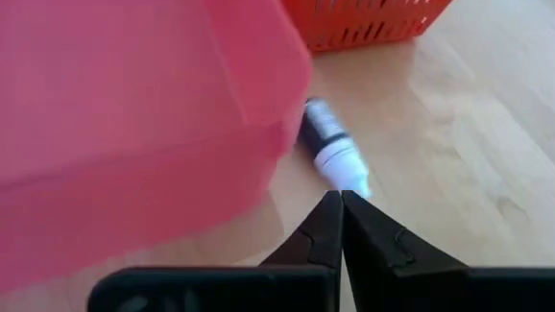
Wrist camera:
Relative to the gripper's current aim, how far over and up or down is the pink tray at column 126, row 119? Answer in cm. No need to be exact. left 9, then up 2
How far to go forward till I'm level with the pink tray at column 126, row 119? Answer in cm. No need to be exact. 4
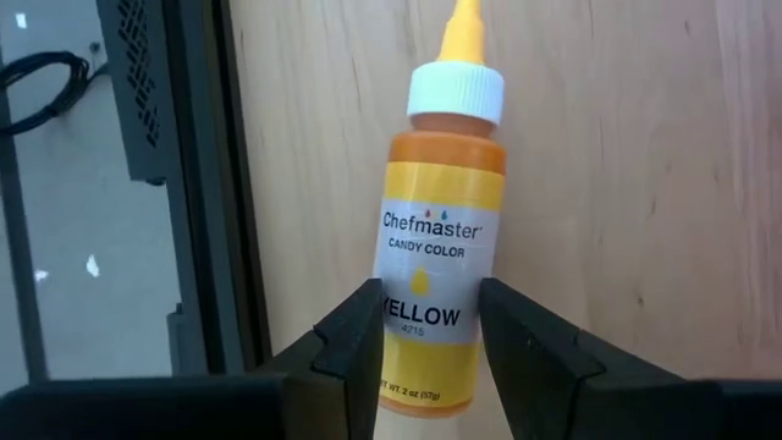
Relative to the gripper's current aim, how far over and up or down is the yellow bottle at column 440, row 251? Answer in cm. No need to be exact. right 0, then up 2
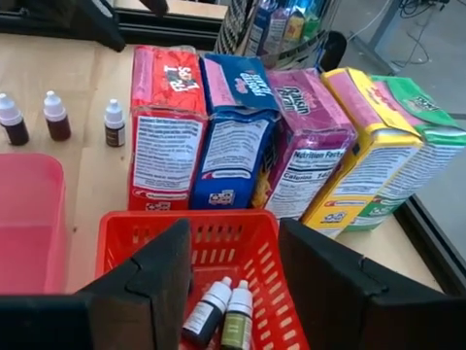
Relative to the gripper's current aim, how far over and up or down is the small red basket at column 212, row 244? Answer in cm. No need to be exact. left 0, then down 7
